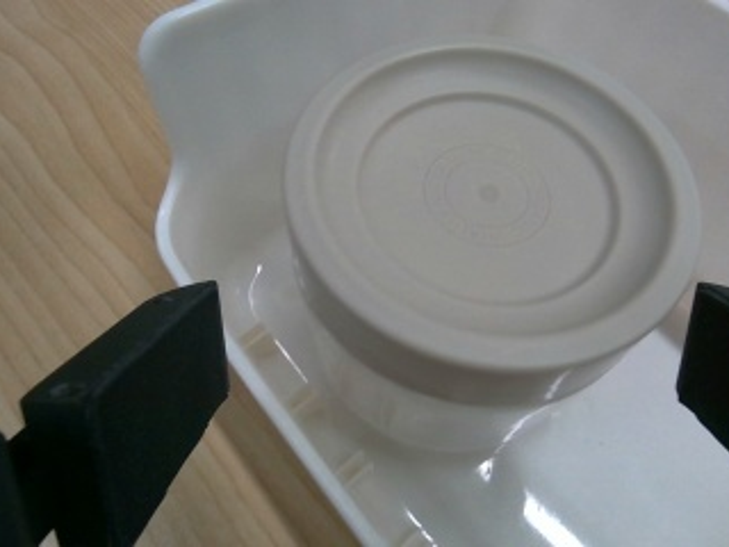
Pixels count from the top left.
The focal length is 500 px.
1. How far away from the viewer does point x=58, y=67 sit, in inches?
Around 9.4 inches.
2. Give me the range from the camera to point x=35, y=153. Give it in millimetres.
214 millimetres or so.
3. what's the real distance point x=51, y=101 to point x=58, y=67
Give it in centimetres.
They're about 2.2 centimetres apart.
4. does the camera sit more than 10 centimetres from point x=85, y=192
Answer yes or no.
yes
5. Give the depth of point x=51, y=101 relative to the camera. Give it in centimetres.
Approximately 22.9 centimetres.
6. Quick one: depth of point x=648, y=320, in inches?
The camera is 3.0 inches from point x=648, y=320.
